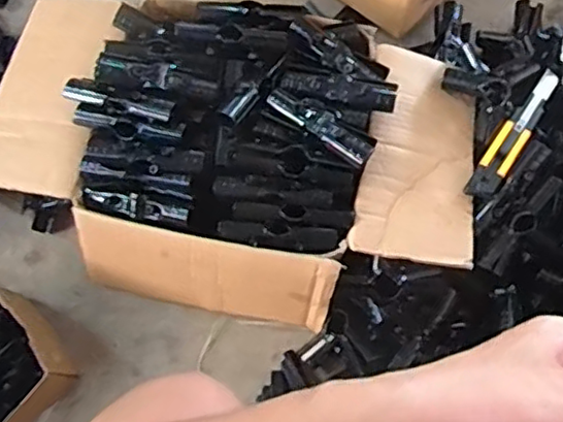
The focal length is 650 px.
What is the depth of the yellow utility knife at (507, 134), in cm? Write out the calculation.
Opposite edges: (549, 69), (477, 197)
Real size across the line of sight ≈ 17.3 cm
Apparent size = √((549 − 477)² + (197 − 69)²) = 147 px
Distance = focal length × real size / apparent size = 650 × 17.3 / 147 = 76.5 cm
